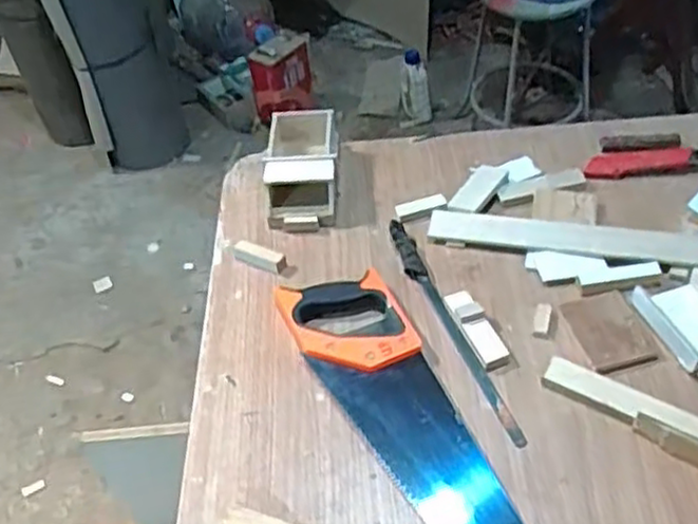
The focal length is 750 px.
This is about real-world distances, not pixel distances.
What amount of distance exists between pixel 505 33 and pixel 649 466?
175.3 cm

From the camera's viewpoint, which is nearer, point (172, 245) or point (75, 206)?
point (172, 245)

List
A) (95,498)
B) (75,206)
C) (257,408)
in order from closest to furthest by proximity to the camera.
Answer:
1. (257,408)
2. (95,498)
3. (75,206)

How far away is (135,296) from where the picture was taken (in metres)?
1.94

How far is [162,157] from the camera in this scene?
231.9cm

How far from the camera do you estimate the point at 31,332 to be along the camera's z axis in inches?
75.14

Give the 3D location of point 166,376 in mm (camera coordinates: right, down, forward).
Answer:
(-428, 269, 1748)

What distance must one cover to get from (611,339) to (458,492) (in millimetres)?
234

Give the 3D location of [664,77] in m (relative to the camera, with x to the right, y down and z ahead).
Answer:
(1.067, -0.623, 2.521)

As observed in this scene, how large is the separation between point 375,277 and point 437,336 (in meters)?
0.10

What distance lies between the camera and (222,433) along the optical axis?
74.7 centimetres

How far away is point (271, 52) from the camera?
7.324 feet

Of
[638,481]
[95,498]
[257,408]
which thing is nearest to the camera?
[638,481]

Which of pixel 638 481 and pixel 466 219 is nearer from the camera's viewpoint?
pixel 638 481

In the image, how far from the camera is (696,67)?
7.578 feet

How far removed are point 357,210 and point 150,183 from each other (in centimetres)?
148.8

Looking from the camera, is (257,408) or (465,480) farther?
(257,408)

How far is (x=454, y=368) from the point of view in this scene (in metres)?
0.76

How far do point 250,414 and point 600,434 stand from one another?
341 mm

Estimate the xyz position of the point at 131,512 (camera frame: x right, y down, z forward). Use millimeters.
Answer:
(-444, 512, 1523)

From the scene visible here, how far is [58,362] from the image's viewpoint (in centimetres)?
183.2

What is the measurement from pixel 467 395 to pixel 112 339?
1.31 m

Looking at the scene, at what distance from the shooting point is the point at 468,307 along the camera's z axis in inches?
31.52
